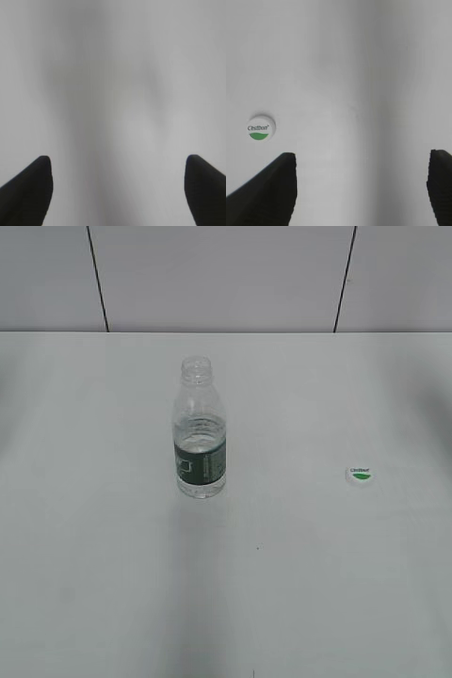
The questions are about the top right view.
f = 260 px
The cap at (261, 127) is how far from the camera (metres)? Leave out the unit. 0.298
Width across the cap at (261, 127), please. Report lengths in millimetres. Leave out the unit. 31
